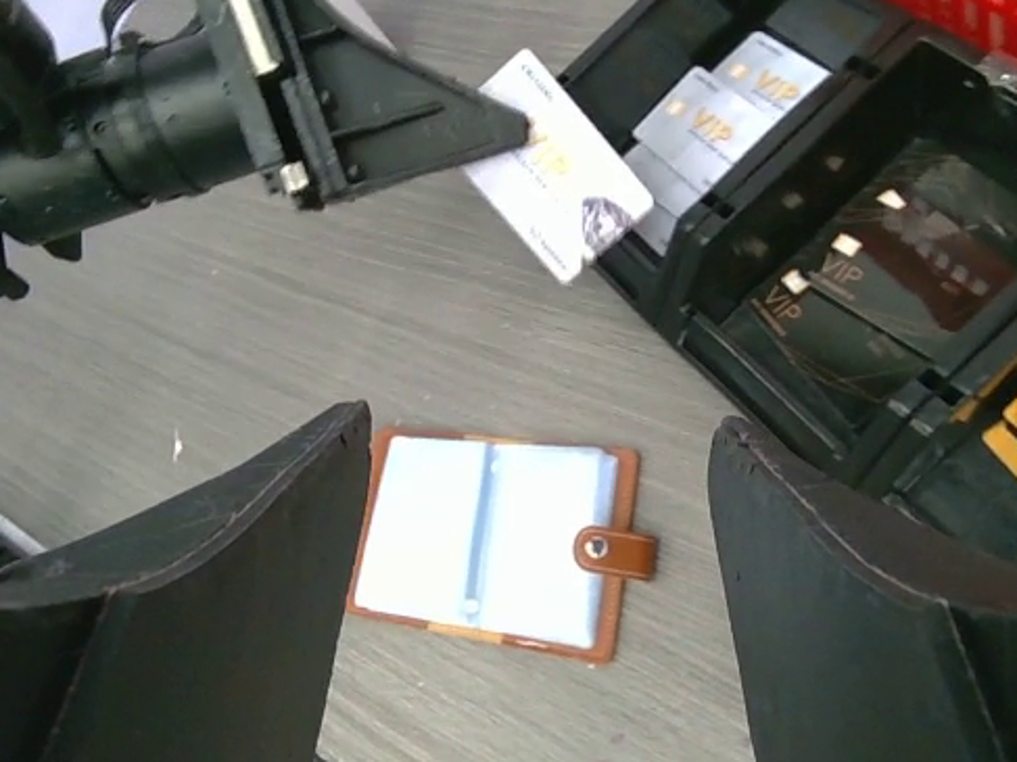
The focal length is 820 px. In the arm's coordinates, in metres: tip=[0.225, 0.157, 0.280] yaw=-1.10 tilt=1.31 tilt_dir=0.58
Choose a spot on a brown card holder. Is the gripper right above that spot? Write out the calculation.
Brown card holder: at (615, 552)
Going straight down, the gripper lands at: (759, 587)
Offset right in the picture ≈ -0.062 m
Offset up in the picture ≈ 0.017 m
Picture right, in the arm's axes = (cos(yaw), sin(yaw)) = (cos(-1.10), sin(-1.10)) = (0.454, -0.891)
Picture up, in the arm's axes = (-sin(yaw), cos(yaw)) = (0.891, 0.454)
Move = offset right * picture right + offset up * picture up = -0.062 * (0.454, -0.891) + 0.017 * (0.891, 0.454) = (-0.013, 0.063) m
Target = tip + move = (0.225, 0.157) + (-0.013, 0.063) = (0.212, 0.220) m
Length of the move = sqrt((-0.013)^2 + 0.063^2) = 0.064 m
Lined up (within 0.02 m)? 0.064 >= 0.02, so no
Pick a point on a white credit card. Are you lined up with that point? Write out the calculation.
White credit card: at (569, 195)
Going straight down, the gripper lands at: (759, 587)
Offset right in the picture ≈ -0.045 m
Offset up in the picture ≈ 0.147 m
Picture right, in the arm's axes = (cos(yaw), sin(yaw)) = (cos(-1.10), sin(-1.10)) = (0.454, -0.891)
Picture up, in the arm's axes = (-sin(yaw), cos(yaw)) = (0.891, 0.454)
Move = offset right * picture right + offset up * picture up = -0.045 * (0.454, -0.891) + 0.147 * (0.891, 0.454) = (0.111, 0.107) m
Target = tip + move = (0.225, 0.157) + (0.111, 0.107) = (0.336, 0.264) m
Length of the move = sqrt(0.111^2 + 0.107^2) = 0.154 m
Lined up (within 0.02 m)? 0.154 >= 0.02, so no
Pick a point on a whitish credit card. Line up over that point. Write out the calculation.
Whitish credit card: at (702, 128)
Going straight down, the gripper lands at: (759, 587)
Offset right in the picture ≈ -0.006 m
Offset up in the picture ≈ 0.244 m
Picture right, in the arm's axes = (cos(yaw), sin(yaw)) = (cos(-1.10), sin(-1.10)) = (0.454, -0.891)
Picture up, in the arm's axes = (-sin(yaw), cos(yaw)) = (0.891, 0.454)
Move = offset right * picture right + offset up * picture up = -0.006 * (0.454, -0.891) + 0.244 * (0.891, 0.454) = (0.215, 0.116) m
Target = tip + move = (0.225, 0.157) + (0.215, 0.116) = (0.440, 0.273) m
Length of the move = sqrt(0.215^2 + 0.116^2) = 0.244 m
Already lined up (within 0.02 m)? 0.244 >= 0.02, so no
